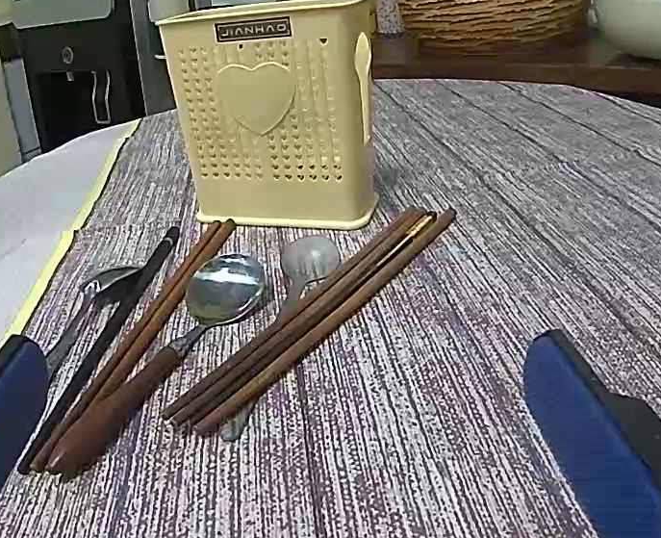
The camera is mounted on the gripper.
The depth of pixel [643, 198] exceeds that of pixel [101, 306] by 6.1 centimetres.
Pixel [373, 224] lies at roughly 41.5 centimetres from the camera.
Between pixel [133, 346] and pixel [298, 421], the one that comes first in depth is pixel [298, 421].
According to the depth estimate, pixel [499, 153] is 51.7 centimetres from the camera.
